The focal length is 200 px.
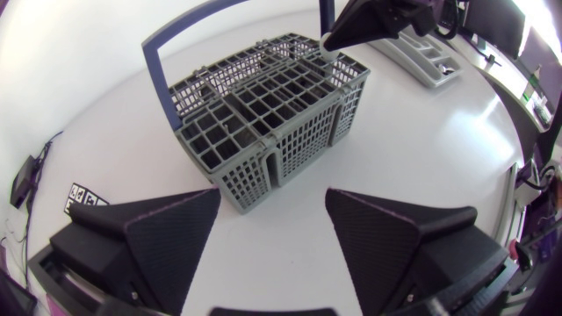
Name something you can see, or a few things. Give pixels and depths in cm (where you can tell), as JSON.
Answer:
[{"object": "small printed marker", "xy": [83, 193]}, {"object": "basket", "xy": [262, 114], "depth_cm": 18.5}]

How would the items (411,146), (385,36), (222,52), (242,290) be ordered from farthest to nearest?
1. (222,52)
2. (411,146)
3. (242,290)
4. (385,36)

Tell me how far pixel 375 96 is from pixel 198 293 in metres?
0.44

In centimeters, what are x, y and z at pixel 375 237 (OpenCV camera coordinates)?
(3.8, 3.5, 6.0)

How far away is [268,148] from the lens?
175 mm

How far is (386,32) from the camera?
14.0cm

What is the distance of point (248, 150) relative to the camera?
15.4 cm

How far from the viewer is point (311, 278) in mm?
188

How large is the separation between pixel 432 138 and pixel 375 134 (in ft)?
0.42

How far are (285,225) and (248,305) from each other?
0.368ft

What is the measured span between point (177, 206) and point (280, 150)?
0.13 m

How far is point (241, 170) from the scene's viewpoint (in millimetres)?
170

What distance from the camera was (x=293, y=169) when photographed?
0.804 feet

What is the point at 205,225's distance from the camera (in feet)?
0.28

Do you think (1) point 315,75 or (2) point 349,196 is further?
(1) point 315,75

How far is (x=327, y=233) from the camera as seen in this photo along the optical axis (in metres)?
0.22

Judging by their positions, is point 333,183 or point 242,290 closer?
point 242,290

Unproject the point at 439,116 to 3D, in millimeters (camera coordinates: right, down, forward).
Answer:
(356, -58, 313)
